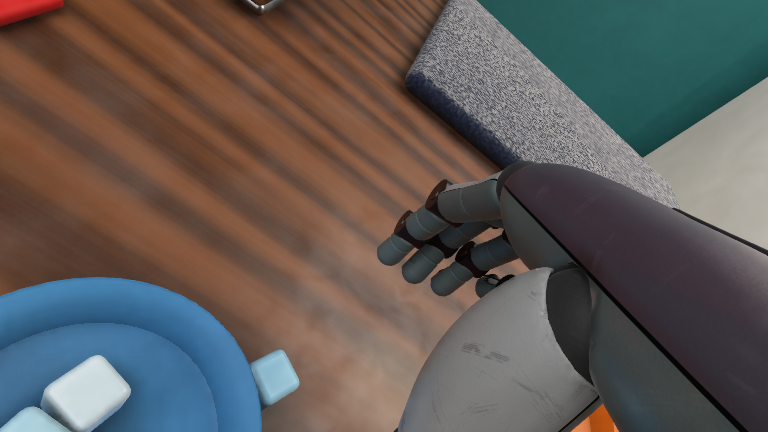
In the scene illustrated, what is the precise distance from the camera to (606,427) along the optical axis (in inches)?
15.14

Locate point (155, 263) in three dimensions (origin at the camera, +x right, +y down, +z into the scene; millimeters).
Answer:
(-132, 27, 246)

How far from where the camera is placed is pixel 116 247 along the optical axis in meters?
0.238

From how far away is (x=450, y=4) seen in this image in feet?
2.616

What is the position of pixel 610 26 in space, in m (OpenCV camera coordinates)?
(1.655, -1.385, 3.117)

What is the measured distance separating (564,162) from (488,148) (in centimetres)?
18.0

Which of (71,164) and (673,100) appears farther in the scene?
(673,100)

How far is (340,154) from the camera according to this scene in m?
0.402

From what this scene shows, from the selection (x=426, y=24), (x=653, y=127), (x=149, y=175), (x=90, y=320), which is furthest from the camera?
(x=653, y=127)

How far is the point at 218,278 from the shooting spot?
26.4 centimetres

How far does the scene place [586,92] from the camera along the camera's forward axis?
3.443 metres

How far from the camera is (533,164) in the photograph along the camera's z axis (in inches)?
4.85

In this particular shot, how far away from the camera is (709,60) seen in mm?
3095

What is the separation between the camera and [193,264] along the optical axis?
0.850 ft

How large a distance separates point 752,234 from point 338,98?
8.708 feet

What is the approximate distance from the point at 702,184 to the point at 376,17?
288.2cm

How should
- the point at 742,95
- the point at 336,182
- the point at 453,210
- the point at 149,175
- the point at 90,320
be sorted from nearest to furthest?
the point at 453,210 → the point at 90,320 → the point at 149,175 → the point at 336,182 → the point at 742,95

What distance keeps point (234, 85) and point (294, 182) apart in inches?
4.10

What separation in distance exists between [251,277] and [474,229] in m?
0.153

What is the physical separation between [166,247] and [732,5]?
3872 mm

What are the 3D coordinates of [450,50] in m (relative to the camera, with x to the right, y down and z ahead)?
(0.100, -0.250, 0.644)

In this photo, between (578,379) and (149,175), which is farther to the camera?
(149,175)

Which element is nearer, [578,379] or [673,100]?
[578,379]
